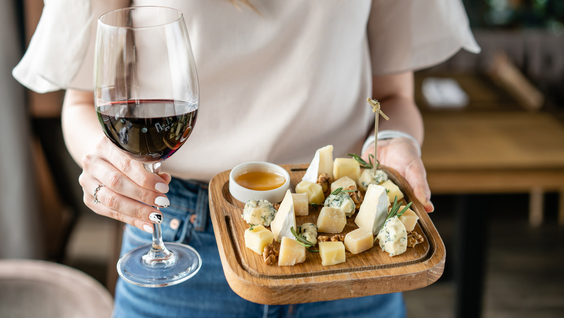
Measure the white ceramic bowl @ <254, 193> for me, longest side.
The overall length of the white ceramic bowl @ <254, 193> works out to 6.7 centimetres.
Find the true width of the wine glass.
The true width of the wine glass is 9.7 centimetres.
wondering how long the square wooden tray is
From one end to the other, the square wooden tray is roughly 22.0 centimetres.
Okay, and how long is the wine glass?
The object referred to as the wine glass is roughly 27.0 centimetres long.
